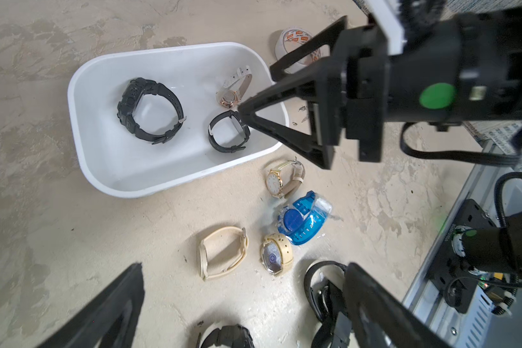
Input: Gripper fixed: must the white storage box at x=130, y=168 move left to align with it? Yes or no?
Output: no
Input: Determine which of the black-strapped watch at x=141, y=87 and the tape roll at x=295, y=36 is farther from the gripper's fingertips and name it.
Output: tape roll
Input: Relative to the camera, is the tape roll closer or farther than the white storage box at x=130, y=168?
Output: farther
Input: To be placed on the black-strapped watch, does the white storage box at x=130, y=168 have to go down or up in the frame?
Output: up
